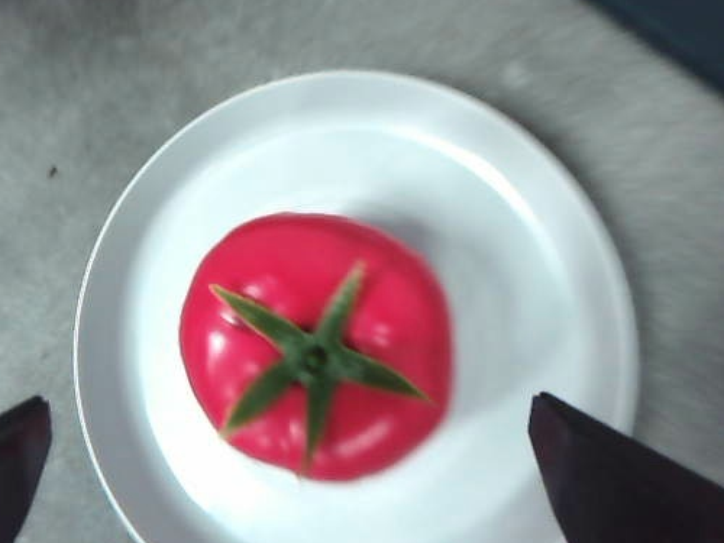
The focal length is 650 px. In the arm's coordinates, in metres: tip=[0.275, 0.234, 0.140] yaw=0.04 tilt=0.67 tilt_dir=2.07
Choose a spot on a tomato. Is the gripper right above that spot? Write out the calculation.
Tomato: at (317, 345)
Going straight down, the gripper lands at: (351, 413)
Offset right in the image ≈ -0.007 m
Offset up in the image ≈ 0.017 m
Image right, in the arm's axes = (cos(yaw), sin(yaw)) = (cos(0.04), sin(0.04)) = (0.999, 0.040)
Image up, in the arm's axes = (-sin(yaw), cos(yaw)) = (-0.040, 0.999)
Move = offset right × image right + offset up × image up = -0.007 × (0.999, 0.040) + 0.017 × (-0.040, 0.999) = (-0.008, 0.017) m
Goal = tip + move = (0.275, 0.234) + (-0.008, 0.017) = (0.267, 0.251) m
Distance to move = √((-0.008)² + 0.017²) = 0.019 m
Lined up (within 0.02 m)? 0.019 < 0.02, so yes
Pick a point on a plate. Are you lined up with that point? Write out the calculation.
Plate: at (112, 290)
Going straight down, the gripper lands at: (351, 413)
Offset right in the image ≈ -0.102 m
Offset up in the image ≈ 0.044 m
Image right, in the arm's axes = (cos(yaw), sin(yaw)) = (cos(0.04), sin(0.04)) = (0.999, 0.040)
Image up, in the arm's axes = (-sin(yaw), cos(yaw)) = (-0.040, 0.999)
Move = offset right × image right + offset up × image up = -0.102 × (0.999, 0.040) + 0.044 × (-0.040, 0.999) = (-0.104, 0.040) m
Goal = tip + move = (0.275, 0.234) + (-0.104, 0.040) = (0.171, 0.274) m
Distance to move = √((-0.104)² + 0.040²) = 0.111 m
Lined up (within 0.02 m)? 0.111 ≥ 0.02, so no
